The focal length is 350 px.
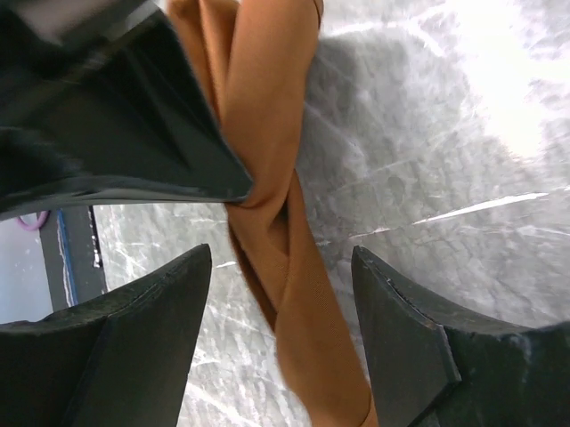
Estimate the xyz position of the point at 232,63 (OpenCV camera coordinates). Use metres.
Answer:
(-0.027, -0.069, 0.162)

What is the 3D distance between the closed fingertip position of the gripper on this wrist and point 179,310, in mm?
51

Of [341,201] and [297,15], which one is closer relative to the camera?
[297,15]

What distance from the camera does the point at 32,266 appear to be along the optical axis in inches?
18.20

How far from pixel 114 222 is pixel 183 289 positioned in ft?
0.953

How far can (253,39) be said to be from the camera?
16.0 cm

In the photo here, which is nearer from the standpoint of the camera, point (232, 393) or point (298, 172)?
point (298, 172)

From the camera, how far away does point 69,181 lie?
8.7 centimetres

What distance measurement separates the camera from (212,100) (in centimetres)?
17.3

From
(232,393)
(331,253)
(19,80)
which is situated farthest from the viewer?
(232,393)

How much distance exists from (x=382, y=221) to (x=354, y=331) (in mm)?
74

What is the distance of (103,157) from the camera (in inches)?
4.07

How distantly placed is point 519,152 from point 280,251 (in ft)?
0.419

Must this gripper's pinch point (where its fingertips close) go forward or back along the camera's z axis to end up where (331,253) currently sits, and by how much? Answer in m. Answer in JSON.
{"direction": "forward", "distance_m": 0.080}

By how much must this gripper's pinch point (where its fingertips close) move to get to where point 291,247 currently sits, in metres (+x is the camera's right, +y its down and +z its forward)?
(0.005, -0.002, 0.010)

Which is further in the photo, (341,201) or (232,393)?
(232,393)

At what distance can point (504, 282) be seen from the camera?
0.177 metres

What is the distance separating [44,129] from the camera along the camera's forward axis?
8.7 centimetres

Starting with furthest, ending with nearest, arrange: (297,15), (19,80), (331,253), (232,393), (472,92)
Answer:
(232,393)
(331,253)
(472,92)
(297,15)
(19,80)

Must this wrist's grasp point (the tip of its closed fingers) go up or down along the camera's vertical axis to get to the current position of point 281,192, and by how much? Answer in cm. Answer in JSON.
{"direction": "up", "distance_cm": 2.8}

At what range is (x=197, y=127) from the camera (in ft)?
0.463

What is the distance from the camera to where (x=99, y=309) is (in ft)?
0.267

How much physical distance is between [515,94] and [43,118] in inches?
7.70

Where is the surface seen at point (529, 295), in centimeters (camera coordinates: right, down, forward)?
(11.8, 4.2, 17.2)

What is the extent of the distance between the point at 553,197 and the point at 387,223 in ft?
0.267

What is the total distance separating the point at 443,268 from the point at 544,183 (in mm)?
64

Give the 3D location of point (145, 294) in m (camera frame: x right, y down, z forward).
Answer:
(-0.039, 0.022, 0.092)
